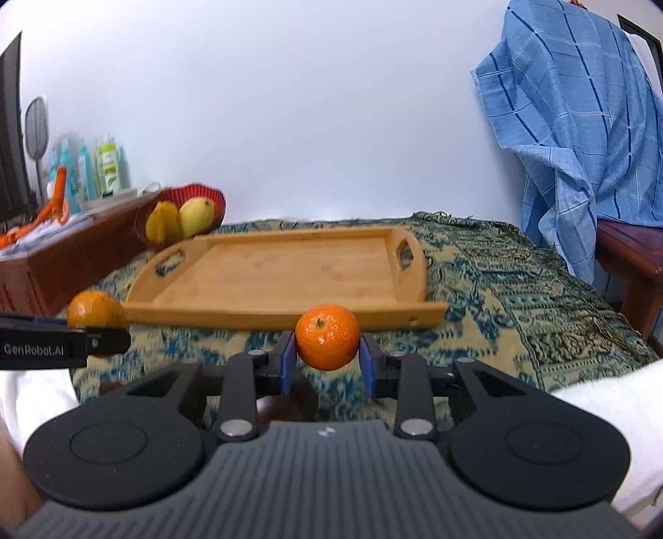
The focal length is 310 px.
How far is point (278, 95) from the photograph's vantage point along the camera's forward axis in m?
0.702

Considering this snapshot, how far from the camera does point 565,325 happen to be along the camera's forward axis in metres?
0.254

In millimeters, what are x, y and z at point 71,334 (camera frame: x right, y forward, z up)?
(-125, 108, -34)

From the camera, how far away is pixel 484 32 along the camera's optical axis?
0.557 metres

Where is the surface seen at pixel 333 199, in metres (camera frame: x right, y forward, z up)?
(0.012, 0.788, 0.169)

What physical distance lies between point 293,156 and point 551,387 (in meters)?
0.737

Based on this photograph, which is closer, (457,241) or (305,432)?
(305,432)

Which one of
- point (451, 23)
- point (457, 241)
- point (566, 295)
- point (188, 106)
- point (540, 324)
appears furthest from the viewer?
point (188, 106)

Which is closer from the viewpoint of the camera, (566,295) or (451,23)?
(566,295)

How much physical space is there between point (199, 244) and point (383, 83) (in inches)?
22.43

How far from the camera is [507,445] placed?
4.6 cm

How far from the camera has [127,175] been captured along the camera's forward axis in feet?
2.727

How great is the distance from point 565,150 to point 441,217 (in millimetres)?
324

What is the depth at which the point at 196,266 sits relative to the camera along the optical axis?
0.450 m

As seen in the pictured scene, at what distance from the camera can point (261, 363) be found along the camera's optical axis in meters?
0.101

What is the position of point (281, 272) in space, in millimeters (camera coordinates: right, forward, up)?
(-63, 407, -10)

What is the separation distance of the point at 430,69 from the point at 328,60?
255 millimetres

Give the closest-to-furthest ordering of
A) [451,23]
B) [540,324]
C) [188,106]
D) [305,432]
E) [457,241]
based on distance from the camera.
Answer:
[305,432] → [540,324] → [457,241] → [451,23] → [188,106]

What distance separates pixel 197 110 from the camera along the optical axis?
0.734 metres

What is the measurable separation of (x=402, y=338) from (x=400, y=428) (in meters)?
0.222

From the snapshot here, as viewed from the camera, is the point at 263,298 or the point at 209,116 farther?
the point at 209,116

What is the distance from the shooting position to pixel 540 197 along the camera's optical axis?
0.631 meters

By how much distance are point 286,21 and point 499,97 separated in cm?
57.3
